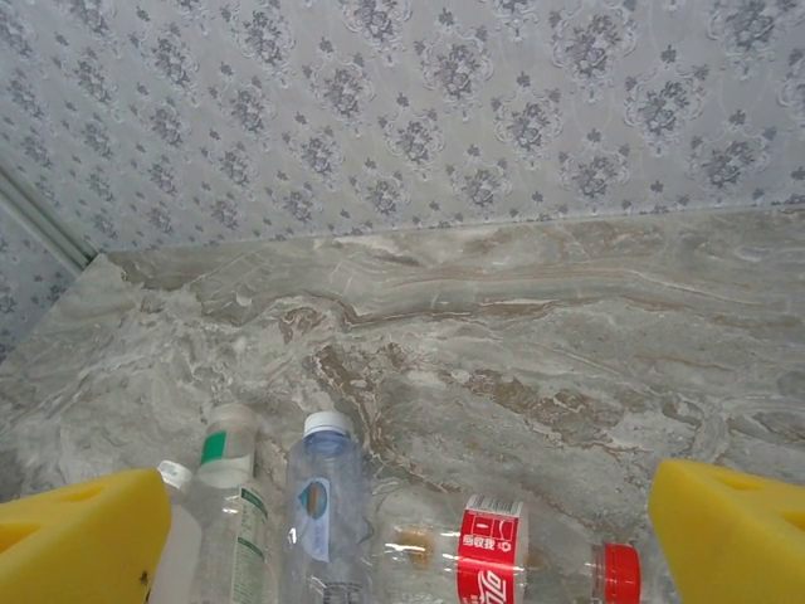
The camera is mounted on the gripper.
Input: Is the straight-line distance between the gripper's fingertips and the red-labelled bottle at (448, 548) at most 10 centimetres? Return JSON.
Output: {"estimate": false}
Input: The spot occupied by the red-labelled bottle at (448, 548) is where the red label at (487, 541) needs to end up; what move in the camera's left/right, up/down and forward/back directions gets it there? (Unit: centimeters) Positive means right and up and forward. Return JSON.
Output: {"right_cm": -1.6, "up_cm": -3.4, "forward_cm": 6.1}
